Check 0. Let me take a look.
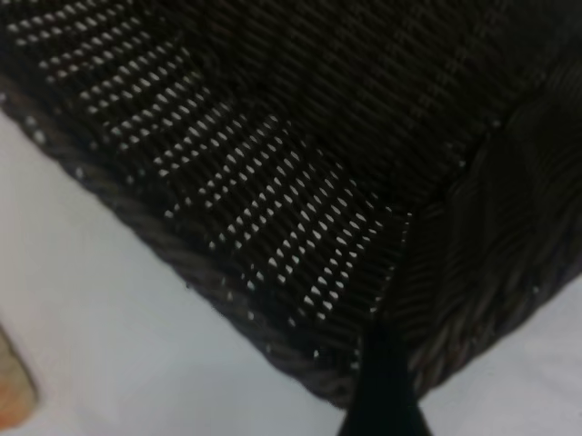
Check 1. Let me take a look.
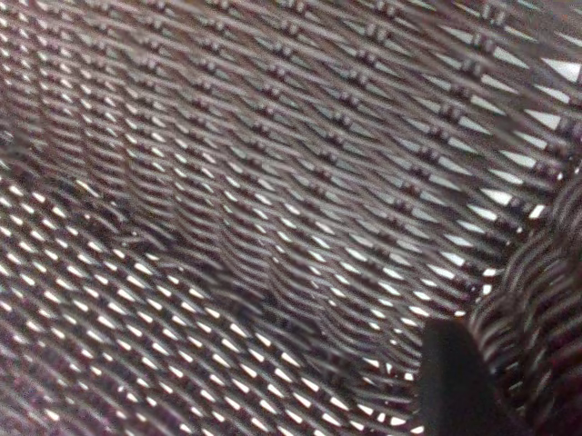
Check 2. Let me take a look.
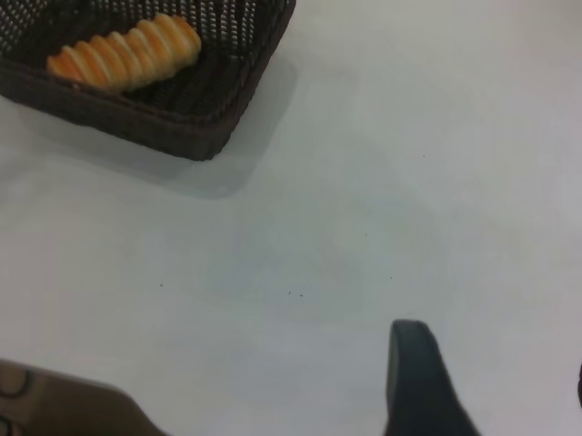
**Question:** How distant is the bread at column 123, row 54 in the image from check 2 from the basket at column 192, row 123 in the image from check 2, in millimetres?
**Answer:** 125 mm

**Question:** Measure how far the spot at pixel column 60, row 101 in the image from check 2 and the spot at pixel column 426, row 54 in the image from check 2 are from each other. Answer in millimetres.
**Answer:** 383 mm

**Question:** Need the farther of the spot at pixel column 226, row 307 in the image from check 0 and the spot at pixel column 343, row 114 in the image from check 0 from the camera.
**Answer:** the spot at pixel column 343, row 114 in the image from check 0

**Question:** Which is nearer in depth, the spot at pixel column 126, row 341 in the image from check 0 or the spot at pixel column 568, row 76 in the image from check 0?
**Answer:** the spot at pixel column 568, row 76 in the image from check 0

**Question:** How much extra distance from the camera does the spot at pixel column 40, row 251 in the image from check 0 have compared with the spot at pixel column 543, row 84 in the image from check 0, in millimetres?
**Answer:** 183 mm

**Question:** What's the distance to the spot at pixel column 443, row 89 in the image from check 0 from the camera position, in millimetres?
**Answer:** 238 mm

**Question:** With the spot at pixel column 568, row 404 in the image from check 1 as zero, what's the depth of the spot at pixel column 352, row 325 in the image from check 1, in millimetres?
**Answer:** 94 mm

